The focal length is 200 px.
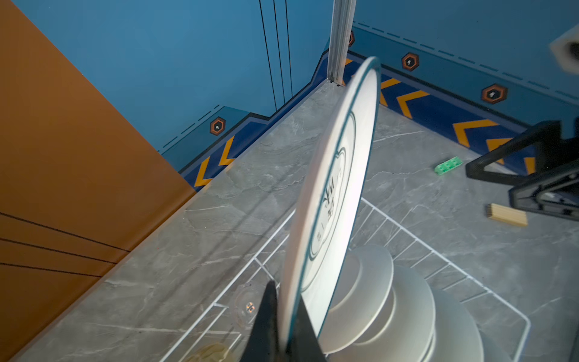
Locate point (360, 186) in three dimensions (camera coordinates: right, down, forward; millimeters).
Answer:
(81, 9, 209)

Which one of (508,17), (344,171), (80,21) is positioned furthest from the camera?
(508,17)

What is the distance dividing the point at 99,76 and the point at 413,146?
0.659m

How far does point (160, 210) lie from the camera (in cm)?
50.0

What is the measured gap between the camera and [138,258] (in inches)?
18.41

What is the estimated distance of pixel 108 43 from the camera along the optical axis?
276 mm

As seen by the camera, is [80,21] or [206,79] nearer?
[80,21]

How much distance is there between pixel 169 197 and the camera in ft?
1.634

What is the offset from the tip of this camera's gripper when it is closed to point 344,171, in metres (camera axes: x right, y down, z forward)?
(0.052, -0.055, 0.074)

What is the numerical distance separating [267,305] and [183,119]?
424 mm

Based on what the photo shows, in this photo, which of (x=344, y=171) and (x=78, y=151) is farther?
(x=78, y=151)

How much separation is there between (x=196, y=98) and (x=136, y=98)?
4.18 inches

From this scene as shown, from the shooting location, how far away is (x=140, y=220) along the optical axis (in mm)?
475

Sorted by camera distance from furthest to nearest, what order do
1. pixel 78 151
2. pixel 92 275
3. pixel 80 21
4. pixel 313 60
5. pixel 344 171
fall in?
pixel 313 60
pixel 92 275
pixel 78 151
pixel 80 21
pixel 344 171

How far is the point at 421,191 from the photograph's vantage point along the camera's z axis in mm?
479

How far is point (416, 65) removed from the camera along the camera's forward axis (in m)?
0.536

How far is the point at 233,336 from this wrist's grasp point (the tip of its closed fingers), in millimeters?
378

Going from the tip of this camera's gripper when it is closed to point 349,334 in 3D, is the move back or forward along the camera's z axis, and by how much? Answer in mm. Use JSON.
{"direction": "forward", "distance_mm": 150}

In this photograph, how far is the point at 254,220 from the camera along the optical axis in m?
0.485

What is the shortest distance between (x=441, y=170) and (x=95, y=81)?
0.686 m

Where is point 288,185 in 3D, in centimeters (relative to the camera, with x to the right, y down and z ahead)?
(1.6, 1.9, 52.0)

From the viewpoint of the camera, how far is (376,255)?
0.308 metres

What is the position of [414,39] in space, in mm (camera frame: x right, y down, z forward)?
(329, -320, 504)

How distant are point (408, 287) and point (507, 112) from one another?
0.479 meters

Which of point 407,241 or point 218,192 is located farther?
point 218,192

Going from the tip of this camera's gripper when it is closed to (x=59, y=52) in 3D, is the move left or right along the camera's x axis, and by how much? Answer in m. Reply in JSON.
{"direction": "left", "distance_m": 0.273}

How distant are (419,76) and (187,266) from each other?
0.735 metres
